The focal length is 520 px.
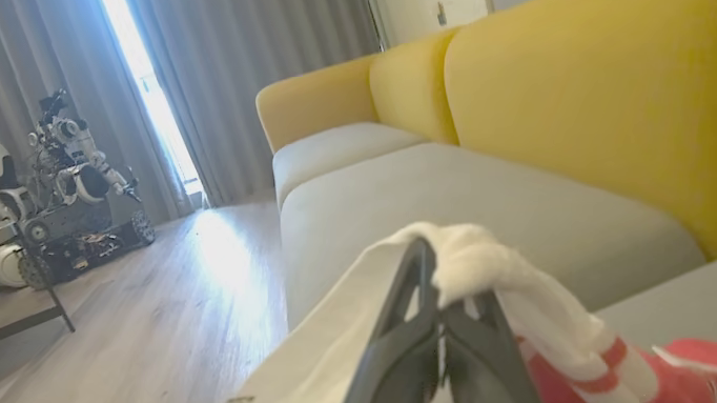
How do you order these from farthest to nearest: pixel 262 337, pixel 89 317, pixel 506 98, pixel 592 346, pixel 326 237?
pixel 89 317
pixel 262 337
pixel 506 98
pixel 326 237
pixel 592 346

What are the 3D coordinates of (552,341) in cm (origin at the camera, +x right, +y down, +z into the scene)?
(4.0, 2.9, 10.1)

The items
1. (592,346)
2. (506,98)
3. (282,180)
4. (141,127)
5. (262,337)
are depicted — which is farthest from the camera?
(141,127)

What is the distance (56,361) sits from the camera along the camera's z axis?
1.86 metres

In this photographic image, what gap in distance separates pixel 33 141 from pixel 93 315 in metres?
1.51

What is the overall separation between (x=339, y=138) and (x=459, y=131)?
0.80 metres

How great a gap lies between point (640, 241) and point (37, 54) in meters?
3.74

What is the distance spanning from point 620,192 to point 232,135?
3.15 m

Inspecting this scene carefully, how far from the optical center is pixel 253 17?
357.3 cm

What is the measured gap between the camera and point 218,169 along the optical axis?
3694 mm

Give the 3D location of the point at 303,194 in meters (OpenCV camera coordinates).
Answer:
(-0.148, -0.020, 1.458)

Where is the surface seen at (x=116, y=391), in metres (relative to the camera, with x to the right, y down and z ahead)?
(-0.656, 0.521, 1.490)

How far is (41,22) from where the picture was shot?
133.41 inches

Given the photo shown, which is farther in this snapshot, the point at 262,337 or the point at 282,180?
the point at 282,180

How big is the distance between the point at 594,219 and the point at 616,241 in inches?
2.44

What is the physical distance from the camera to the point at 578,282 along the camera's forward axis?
60.2cm

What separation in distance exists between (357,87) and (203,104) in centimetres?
128.3

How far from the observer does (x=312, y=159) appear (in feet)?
6.50

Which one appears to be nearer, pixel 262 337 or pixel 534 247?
pixel 534 247

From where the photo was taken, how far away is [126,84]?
3.51 m

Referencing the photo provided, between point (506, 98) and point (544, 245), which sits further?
point (506, 98)

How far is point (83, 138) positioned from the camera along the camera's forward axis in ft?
10.46

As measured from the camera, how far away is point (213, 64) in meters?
3.59
